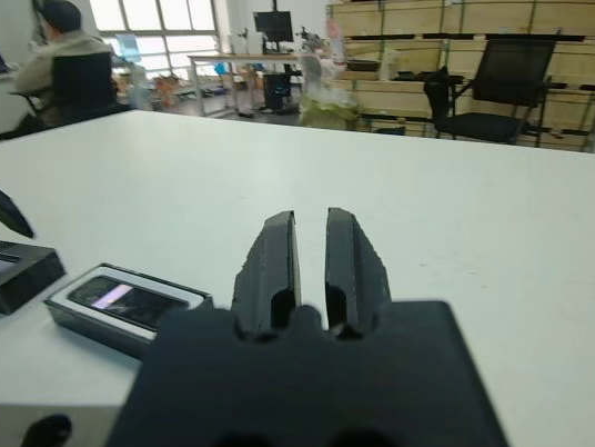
Question: From the camera, how far is the monitor @ (274, 23)? Roughly is fine. Reply in plain English.
Answer: The z-distance from the camera to the monitor @ (274, 23) is 3.3m.

Question: Width of the monitor @ (274, 23) please. Roughly is fine. Reply in plain English.
Answer: The width across the monitor @ (274, 23) works out to 0.4m.

